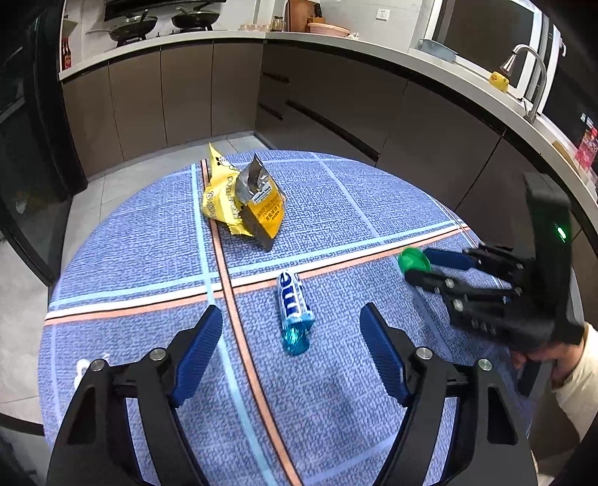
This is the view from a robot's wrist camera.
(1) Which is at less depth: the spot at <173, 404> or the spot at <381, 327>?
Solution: Pretty sure it's the spot at <173, 404>.
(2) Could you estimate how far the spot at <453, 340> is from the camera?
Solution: Roughly 16.5 cm.
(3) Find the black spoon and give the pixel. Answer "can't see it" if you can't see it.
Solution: can't see it
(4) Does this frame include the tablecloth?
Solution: Yes.
